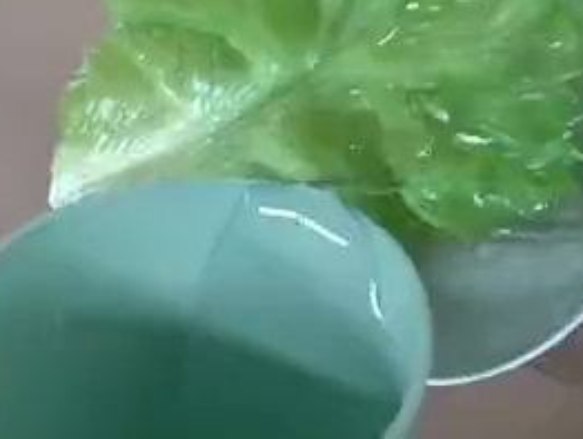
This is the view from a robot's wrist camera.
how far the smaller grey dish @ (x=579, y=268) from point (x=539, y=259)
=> 1.1cm
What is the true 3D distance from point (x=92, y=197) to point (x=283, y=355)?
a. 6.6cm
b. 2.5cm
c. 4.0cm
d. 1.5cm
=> c.
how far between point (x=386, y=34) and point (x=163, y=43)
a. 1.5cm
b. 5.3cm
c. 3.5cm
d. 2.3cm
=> b.
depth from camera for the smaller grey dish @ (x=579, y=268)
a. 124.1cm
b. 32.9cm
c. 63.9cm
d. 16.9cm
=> d.
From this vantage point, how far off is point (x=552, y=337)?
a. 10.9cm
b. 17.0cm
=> b.
